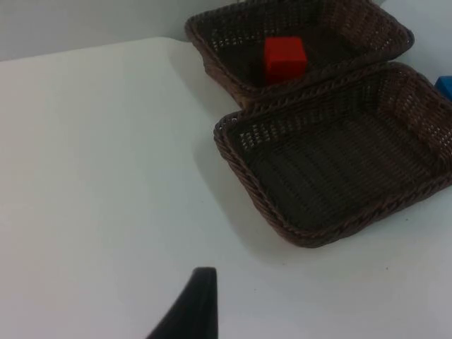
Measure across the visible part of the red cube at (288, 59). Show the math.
Physical size ≈ 5.5 cm
Edge pixels: (264, 61), (306, 58)
Size in the image = √((306 - 264)² + (61 - 58)²) = 42 px
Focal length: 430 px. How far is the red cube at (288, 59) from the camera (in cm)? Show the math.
Distance = focal length · physical size / size in the image = 430 · 5.5 / 42 = 56.3 cm
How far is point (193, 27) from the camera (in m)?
0.602
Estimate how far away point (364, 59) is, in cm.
57.5
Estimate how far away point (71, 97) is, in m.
0.609
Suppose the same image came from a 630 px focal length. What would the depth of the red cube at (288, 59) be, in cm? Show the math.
Distance = focal length · physical size / size in the image = 630 · 5.5 / 42 = 82.5 cm
